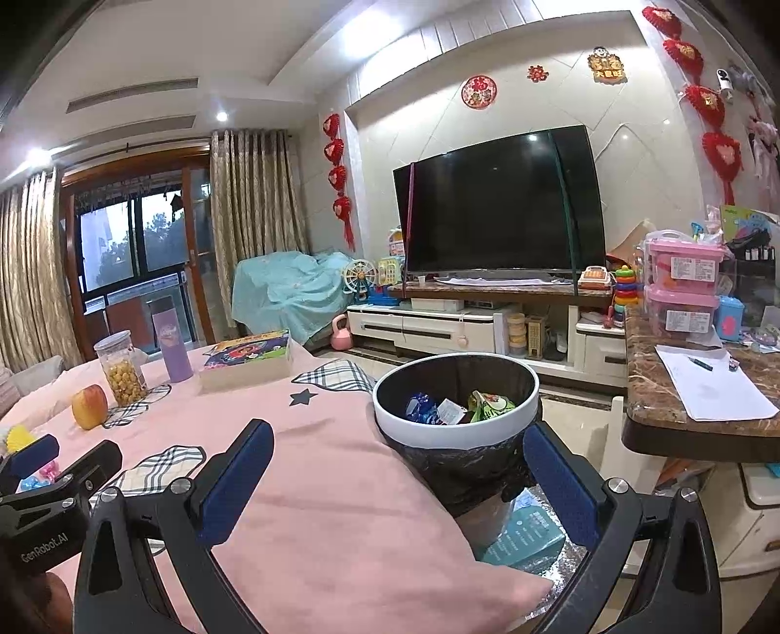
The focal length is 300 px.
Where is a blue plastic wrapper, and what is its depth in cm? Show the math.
Pixel: (420, 408)
Edge pixels: (406, 408), (437, 408)
Span in pixels = 437 − 406 = 31 px
Physical span ≈ 4.2 cm
Depth = focal length × physical span ÷ span in pixels = 300 × 4.2 ÷ 31 = 40.6 cm
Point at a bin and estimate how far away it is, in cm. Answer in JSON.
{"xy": [472, 465], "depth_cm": 25.2}
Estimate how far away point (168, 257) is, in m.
3.05
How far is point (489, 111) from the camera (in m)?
1.36
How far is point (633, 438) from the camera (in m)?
0.30
